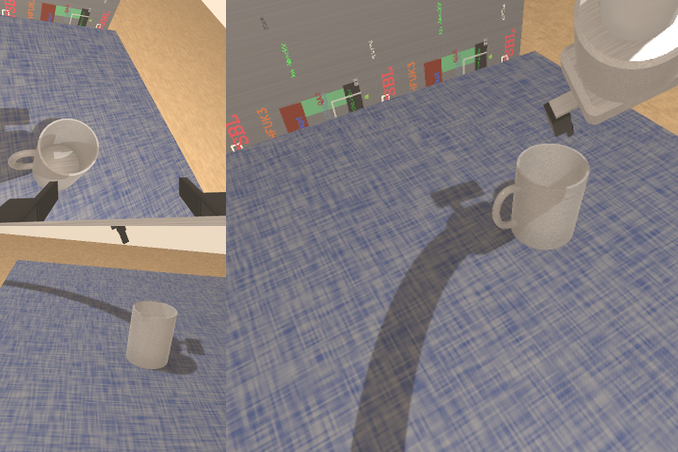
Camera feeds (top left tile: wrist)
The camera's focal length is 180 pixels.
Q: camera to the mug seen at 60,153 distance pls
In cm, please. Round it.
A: roughly 37cm
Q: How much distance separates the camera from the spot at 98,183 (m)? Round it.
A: roughly 0.38m
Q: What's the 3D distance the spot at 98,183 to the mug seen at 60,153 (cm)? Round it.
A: roughly 10cm
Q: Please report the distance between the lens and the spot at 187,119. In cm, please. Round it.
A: roughly 181cm
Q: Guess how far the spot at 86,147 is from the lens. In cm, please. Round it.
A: roughly 33cm
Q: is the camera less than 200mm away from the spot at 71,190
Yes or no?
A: no
